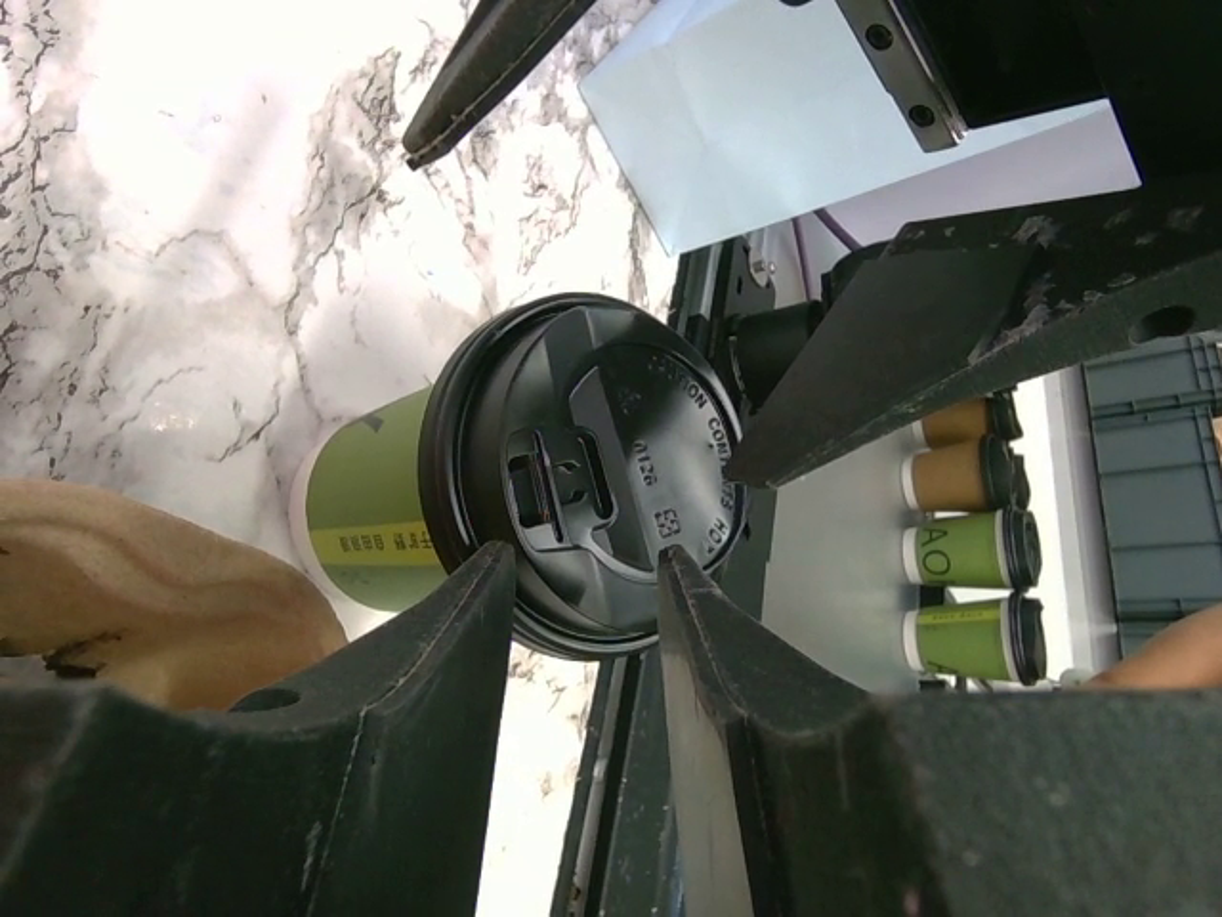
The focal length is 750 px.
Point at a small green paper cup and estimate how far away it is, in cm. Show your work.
Pixel: (990, 639)
Endpoints: (974, 602), (974, 677)
Size in the image = 677 − 602 = 75 px
Actual size ≈ 7.2 cm
Depth = focal length × actual size / size in the image = 750 × 7.2 / 75 = 72.0 cm
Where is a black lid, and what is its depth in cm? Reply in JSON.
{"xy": [579, 434], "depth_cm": 16.9}
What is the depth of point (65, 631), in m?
0.16
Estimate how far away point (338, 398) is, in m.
0.25
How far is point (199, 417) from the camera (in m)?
0.21
